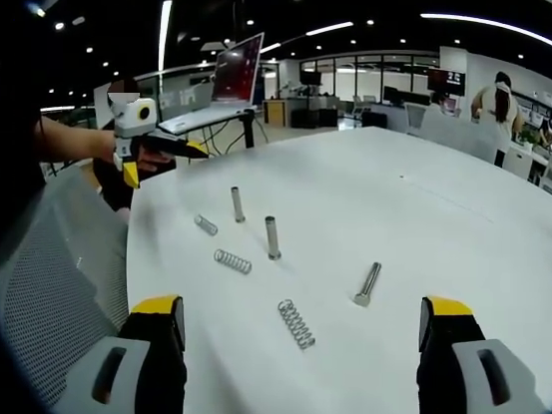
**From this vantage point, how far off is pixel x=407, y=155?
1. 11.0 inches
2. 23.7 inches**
2. 23.7 inches

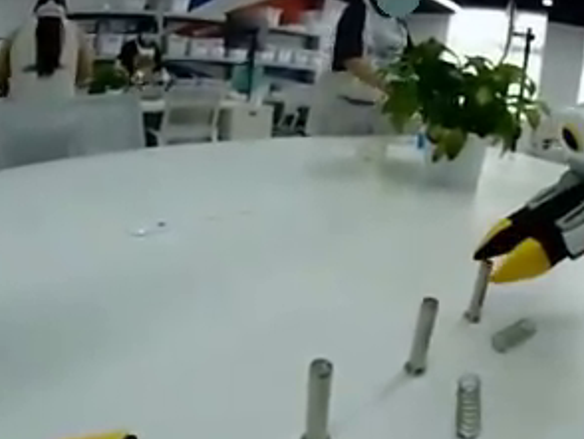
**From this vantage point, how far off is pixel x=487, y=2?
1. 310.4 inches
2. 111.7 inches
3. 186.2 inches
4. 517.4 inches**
3. 186.2 inches

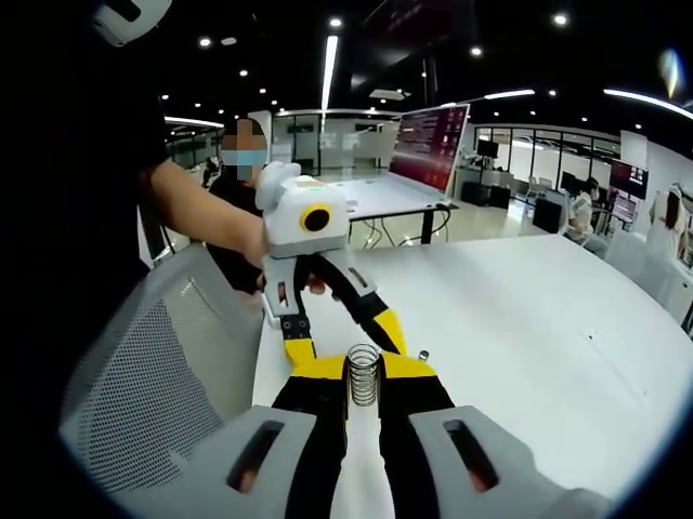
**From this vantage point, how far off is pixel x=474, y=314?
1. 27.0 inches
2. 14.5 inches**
2. 14.5 inches

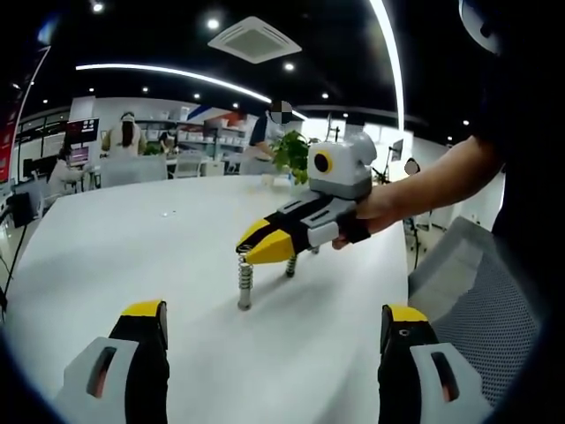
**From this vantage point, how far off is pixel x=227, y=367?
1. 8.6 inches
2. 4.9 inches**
2. 4.9 inches

